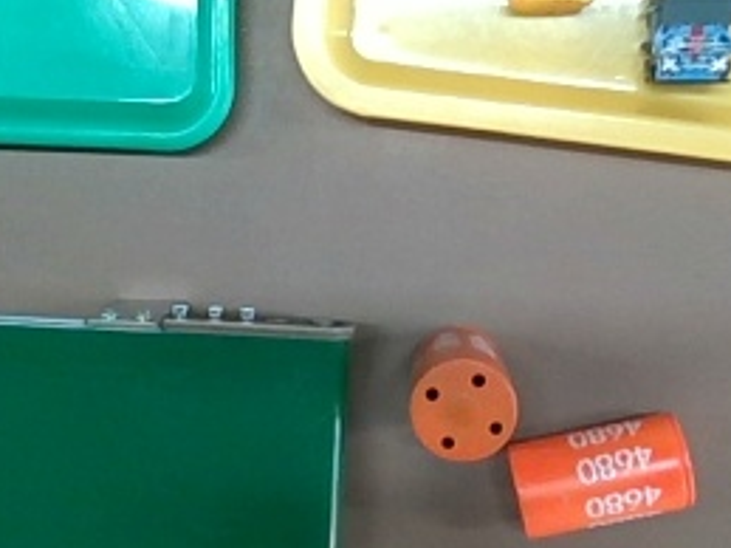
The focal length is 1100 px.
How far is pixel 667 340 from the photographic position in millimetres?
527

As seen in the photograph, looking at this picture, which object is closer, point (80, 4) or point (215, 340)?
point (215, 340)

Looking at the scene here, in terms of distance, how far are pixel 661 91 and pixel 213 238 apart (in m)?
0.22

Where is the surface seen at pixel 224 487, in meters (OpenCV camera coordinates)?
(-0.062, 0.094, 0.475)

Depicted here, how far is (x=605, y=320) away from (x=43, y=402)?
264 millimetres

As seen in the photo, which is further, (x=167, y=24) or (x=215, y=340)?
(x=167, y=24)

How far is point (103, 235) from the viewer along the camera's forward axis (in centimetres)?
53.4

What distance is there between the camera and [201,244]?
1.747ft

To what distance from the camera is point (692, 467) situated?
0.54 metres

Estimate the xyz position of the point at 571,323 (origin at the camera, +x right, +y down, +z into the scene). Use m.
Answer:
(0.100, 0.025, 0.529)

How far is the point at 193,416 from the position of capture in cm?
47.2

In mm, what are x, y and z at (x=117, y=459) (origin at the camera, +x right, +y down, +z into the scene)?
(-109, 82, 475)

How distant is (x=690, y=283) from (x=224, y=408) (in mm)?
229

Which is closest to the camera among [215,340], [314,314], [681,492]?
[215,340]

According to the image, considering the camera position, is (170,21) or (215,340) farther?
(170,21)

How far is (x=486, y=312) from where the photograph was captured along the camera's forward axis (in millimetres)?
531

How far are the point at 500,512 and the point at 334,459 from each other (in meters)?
0.11

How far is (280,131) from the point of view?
524 mm

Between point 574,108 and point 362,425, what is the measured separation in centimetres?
18.1

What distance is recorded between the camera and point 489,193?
1.716 ft

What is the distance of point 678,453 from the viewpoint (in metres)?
0.50

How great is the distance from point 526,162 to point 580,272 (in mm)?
58

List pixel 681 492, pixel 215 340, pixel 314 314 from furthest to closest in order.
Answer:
pixel 314 314
pixel 681 492
pixel 215 340
